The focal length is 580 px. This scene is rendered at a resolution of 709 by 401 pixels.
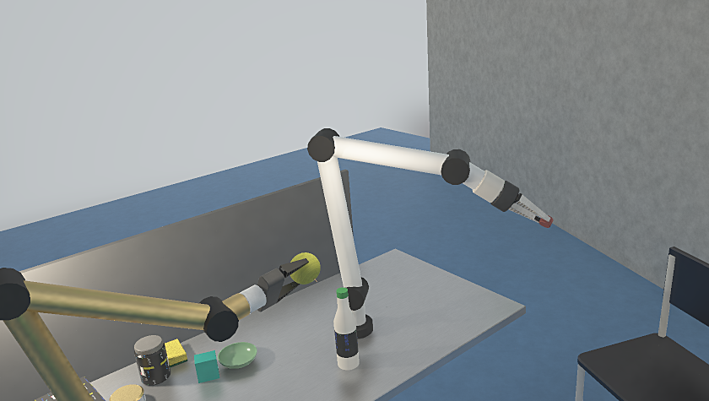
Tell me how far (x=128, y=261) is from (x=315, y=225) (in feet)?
2.429

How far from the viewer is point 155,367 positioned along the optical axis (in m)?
1.569

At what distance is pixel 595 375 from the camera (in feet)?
7.173

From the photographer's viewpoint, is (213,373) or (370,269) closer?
(213,373)

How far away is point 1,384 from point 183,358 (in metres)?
0.576

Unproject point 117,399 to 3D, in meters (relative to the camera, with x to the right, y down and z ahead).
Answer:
(-0.604, 0.508, 1.490)

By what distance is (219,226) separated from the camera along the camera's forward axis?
208.1 cm

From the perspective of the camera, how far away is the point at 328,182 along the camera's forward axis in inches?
62.07

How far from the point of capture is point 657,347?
7.564ft

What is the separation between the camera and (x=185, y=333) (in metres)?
2.095

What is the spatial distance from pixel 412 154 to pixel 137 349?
0.894m

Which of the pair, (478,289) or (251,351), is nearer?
(251,351)

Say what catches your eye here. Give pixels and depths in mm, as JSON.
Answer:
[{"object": "jar", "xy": [152, 360], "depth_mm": 1558}, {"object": "bowl", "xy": [237, 354], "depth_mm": 1686}, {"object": "bottle", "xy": [345, 333], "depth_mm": 1550}, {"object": "sponge", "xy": [175, 353], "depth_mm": 1674}]

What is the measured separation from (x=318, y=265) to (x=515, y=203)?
544 mm

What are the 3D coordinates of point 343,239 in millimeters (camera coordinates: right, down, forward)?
(-29, 109, 1632)

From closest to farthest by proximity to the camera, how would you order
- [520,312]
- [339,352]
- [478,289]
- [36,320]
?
[36,320] < [339,352] < [520,312] < [478,289]

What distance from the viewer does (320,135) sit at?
1.523 m

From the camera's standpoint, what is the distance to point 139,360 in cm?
155.9
